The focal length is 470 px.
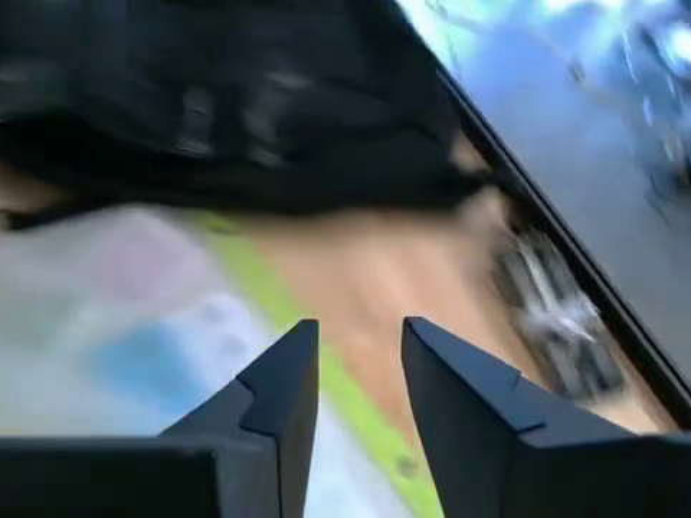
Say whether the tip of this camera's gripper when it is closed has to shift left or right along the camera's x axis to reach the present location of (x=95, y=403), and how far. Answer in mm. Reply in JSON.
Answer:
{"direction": "left", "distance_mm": 155}

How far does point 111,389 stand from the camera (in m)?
0.276

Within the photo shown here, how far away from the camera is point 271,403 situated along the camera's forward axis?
6.4cm

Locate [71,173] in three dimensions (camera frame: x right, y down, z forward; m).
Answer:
(-0.199, -0.062, 0.324)

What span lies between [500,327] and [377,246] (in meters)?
0.126

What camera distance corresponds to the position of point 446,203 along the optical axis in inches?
18.00

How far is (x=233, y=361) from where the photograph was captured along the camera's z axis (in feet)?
1.022

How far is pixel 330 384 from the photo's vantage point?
326 millimetres

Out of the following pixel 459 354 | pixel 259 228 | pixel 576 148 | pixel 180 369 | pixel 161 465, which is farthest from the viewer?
pixel 576 148

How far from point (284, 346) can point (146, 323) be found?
25.3 centimetres

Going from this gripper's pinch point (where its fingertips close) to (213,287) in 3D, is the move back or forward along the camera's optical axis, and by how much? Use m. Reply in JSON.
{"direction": "forward", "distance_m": 0.228}

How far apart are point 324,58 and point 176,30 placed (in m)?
0.141

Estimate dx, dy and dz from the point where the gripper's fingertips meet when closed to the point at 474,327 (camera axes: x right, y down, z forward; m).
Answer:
(0.103, 0.039, 0.287)

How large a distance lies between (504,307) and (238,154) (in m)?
0.264

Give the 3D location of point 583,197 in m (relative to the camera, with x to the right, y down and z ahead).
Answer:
(1.029, -0.265, 2.057)

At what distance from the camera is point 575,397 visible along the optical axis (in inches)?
14.77

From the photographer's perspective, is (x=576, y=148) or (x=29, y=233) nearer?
(x=29, y=233)

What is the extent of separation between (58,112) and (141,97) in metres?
0.058

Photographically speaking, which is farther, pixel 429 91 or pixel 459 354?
pixel 429 91

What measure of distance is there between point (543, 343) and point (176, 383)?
0.293 meters

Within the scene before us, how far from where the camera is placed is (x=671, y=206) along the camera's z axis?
222.1 cm

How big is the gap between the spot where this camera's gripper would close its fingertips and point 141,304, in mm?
250

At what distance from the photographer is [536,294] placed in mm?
412

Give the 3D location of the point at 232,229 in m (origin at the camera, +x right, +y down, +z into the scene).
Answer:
(-0.092, -0.024, 0.371)

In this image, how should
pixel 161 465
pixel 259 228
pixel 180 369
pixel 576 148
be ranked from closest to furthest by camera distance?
pixel 161 465
pixel 180 369
pixel 259 228
pixel 576 148

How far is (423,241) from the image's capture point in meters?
0.434
